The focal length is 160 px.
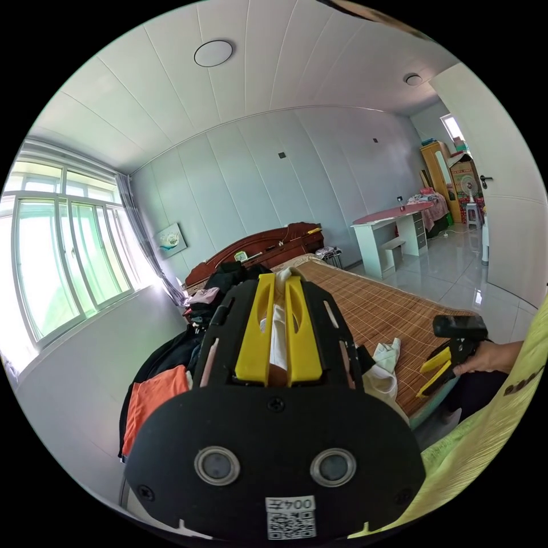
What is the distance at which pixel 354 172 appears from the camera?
92.56 inches

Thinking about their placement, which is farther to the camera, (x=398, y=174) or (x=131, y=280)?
(x=398, y=174)

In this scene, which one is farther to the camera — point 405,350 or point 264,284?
point 405,350

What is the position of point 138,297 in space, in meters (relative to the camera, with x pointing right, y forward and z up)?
(-1.892, 1.759, -0.240)

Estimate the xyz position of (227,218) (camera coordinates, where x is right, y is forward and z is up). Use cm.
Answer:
(-74.6, 235.1, 95.6)

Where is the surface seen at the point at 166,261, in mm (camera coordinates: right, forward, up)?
(-1844, 2363, 306)

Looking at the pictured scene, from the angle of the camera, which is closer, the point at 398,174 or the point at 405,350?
the point at 405,350

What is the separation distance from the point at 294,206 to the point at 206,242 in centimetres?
151.8

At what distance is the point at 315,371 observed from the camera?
6.2 cm

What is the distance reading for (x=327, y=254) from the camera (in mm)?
2231

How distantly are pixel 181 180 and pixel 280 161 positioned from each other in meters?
1.656

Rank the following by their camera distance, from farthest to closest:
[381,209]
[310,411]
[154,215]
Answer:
[381,209]
[154,215]
[310,411]

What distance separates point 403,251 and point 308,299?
10.688 ft

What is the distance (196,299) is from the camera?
1.474 meters

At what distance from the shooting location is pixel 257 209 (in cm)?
237.3

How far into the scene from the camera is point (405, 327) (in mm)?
545

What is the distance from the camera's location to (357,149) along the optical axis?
2.235m

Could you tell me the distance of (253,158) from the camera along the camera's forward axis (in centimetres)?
215.5

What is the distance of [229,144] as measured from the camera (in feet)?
6.678

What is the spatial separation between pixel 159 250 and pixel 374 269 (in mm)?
3453

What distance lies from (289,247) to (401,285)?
1669mm

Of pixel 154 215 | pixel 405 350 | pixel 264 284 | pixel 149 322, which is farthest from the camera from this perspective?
pixel 154 215

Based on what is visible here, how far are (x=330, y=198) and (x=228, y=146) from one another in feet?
6.311
